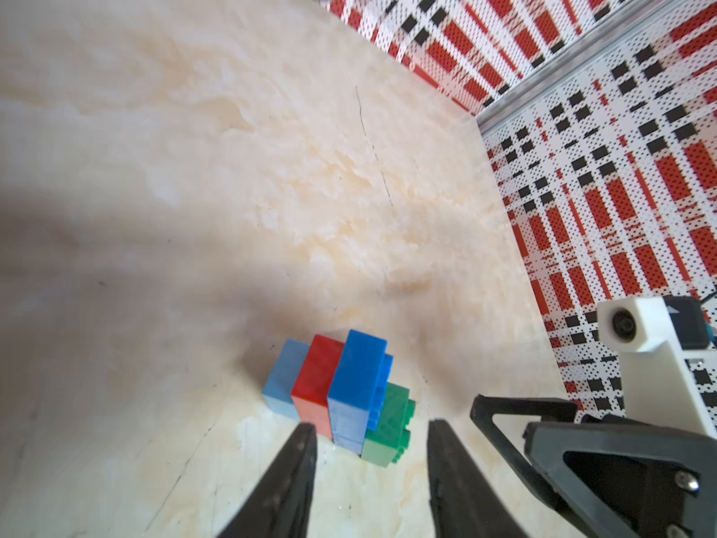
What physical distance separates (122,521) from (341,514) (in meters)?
0.12

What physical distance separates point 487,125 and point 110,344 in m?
0.71

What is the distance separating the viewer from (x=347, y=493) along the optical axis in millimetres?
199

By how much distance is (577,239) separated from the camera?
54.6cm

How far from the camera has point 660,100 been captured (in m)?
0.46

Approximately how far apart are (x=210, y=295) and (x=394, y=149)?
274 millimetres

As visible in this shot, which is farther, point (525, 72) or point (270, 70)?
point (525, 72)

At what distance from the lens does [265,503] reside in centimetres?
6.6

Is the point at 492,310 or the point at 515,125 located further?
the point at 515,125

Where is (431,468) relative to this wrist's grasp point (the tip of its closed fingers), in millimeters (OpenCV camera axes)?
(20, 11, 2)

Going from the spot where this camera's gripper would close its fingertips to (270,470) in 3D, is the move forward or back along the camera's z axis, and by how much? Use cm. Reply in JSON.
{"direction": "back", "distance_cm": 2.1}

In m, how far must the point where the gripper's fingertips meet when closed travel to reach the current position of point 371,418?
0.06

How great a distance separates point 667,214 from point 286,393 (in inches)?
24.44

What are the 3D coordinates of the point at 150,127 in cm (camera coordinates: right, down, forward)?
(-12.7, -8.2, 19.0)

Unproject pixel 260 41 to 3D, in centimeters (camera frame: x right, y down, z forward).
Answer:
(-8.8, -19.2, 27.3)

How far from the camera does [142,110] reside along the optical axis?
0.19 meters

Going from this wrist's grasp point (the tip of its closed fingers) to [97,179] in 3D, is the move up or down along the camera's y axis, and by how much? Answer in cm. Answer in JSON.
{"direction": "up", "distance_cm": 9.4}

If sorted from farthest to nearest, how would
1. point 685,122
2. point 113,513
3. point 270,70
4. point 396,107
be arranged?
point 685,122
point 396,107
point 270,70
point 113,513

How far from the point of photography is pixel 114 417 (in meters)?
0.14

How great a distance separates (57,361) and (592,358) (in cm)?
69.1

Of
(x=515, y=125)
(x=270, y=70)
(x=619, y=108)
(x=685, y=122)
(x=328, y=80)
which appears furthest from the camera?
(x=515, y=125)

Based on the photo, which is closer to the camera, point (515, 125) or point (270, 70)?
point (270, 70)

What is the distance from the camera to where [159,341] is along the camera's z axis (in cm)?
16.0

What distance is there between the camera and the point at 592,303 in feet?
1.74

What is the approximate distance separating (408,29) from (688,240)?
525mm

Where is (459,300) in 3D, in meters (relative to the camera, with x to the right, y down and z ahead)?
(0.123, 0.036, 0.361)

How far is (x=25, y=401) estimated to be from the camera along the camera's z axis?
0.13 m
